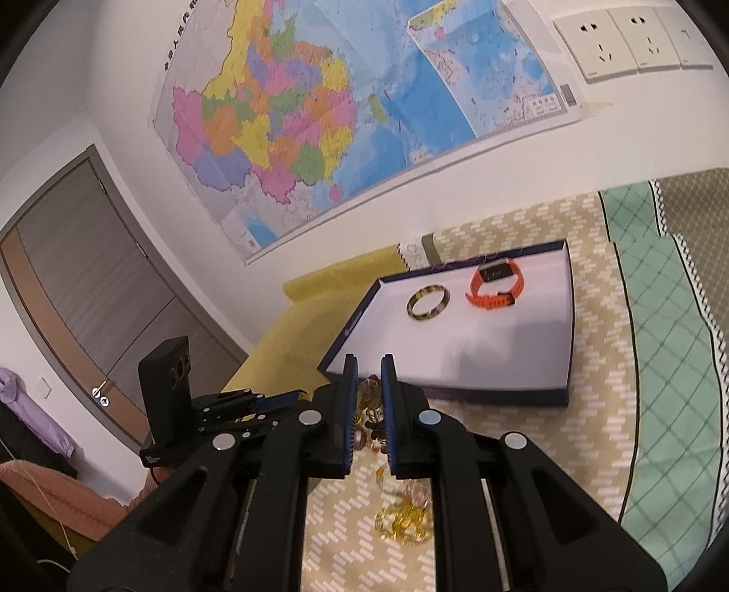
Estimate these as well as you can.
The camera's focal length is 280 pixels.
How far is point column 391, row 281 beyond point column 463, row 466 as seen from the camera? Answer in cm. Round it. 39 centimetres
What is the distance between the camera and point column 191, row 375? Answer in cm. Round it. 130 centimetres
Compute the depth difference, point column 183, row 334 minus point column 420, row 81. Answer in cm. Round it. 102 centimetres
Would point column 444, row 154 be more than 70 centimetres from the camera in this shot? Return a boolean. False
